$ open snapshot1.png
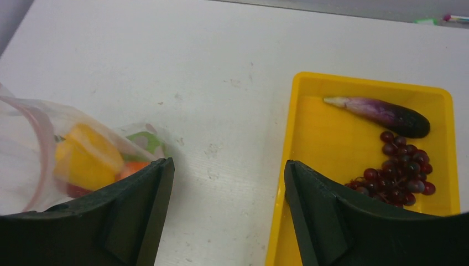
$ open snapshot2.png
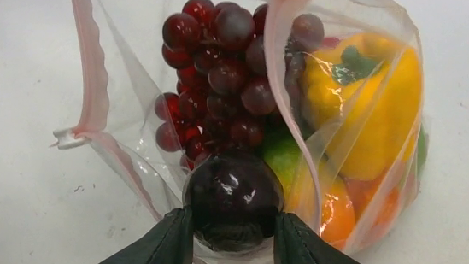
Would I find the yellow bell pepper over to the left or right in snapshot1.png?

Left

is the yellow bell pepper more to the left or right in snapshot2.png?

Right

